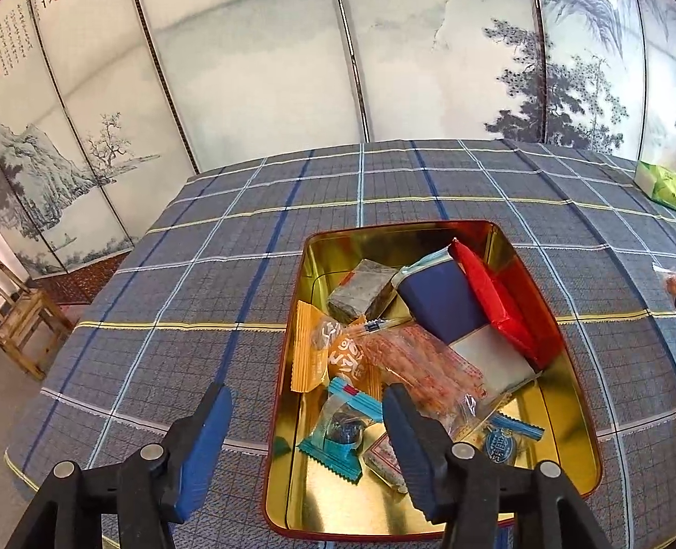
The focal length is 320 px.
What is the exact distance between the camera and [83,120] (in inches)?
29.41

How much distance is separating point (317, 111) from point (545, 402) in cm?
77.6

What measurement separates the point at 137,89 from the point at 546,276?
1.037 m

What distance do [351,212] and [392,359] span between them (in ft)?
0.853

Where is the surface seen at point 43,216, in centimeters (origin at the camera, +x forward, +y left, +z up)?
(96.7, 132.1, 31.6)

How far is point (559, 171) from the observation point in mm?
464

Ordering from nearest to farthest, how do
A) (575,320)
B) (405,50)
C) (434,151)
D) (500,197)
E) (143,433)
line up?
(143,433)
(575,320)
(500,197)
(434,151)
(405,50)

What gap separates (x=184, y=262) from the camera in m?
0.382

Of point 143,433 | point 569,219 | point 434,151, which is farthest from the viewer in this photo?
point 434,151

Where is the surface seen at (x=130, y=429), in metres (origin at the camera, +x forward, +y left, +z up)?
(0.199, 0.171, -0.126)

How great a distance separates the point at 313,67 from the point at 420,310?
2.304 feet

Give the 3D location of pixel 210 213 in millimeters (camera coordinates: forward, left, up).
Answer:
(489, 207, 105)

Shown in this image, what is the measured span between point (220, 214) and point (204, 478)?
458mm

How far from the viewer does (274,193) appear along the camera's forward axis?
0.497 m

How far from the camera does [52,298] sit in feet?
4.361

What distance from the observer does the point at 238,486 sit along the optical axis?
0.164m

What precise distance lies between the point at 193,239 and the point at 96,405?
27.2cm

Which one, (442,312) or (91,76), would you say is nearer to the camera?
(442,312)

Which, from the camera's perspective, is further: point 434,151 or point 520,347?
point 434,151

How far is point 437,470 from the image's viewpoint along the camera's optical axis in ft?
0.214

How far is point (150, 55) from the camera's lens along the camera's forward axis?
1.984 ft

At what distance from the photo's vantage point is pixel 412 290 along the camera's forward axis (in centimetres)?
22.4

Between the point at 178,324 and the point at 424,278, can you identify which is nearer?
the point at 424,278
